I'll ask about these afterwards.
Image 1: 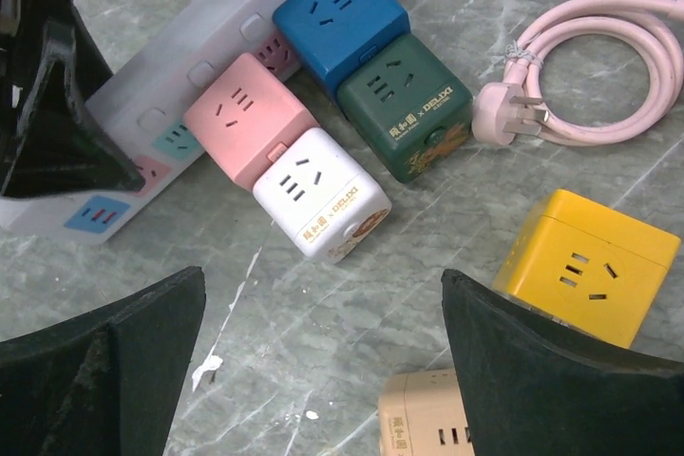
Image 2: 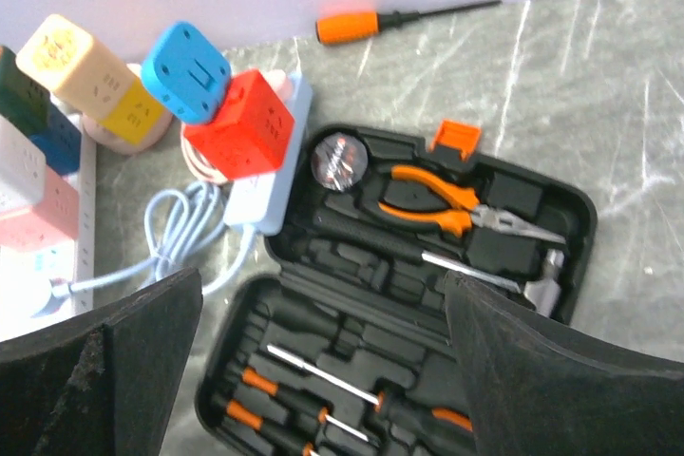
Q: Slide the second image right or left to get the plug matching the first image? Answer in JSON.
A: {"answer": "right"}
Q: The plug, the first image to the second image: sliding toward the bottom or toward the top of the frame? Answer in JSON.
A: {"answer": "toward the top"}
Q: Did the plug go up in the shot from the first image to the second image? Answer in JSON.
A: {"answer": "yes"}
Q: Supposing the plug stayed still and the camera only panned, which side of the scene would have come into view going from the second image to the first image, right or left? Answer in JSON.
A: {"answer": "left"}
